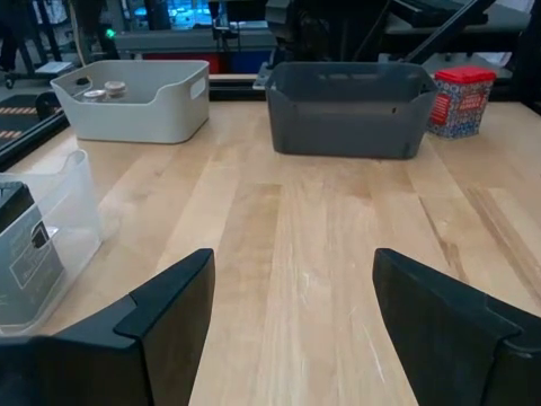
How far off is the point at (215, 244) from the point at (351, 270)? In mm, please.
Answer: 116 millimetres
How far back from the lens is the point at (136, 46)? In mm, please.
Answer: 2185 millimetres
Tell me: the point at (163, 187) or the point at (458, 336), which is nearer the camera?
Answer: the point at (458, 336)
What depth would a depth sensor at the camera report for the point at (215, 244)? In mm, please.
Answer: 317 millimetres
For the point at (393, 50) and the point at (351, 270), how much farther from the camera is the first? In mm, please.
Answer: 608 millimetres
What is the Euclidean distance between the point at (528, 197) and the point at (393, 50)? In mm, please.
Answer: 642 millimetres
How far away does the point at (528, 197) sit from the point where this was shot? In mm, please.
Answer: 369 millimetres
The point at (136, 46) and the point at (163, 187): distance? In mm, please.
Answer: 2127 millimetres
